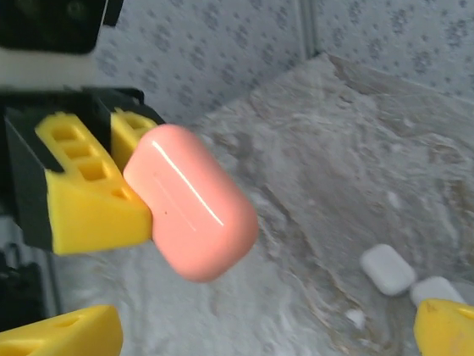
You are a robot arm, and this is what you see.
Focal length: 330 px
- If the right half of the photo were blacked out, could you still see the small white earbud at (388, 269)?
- No.
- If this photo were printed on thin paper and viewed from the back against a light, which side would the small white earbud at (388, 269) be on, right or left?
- Left.
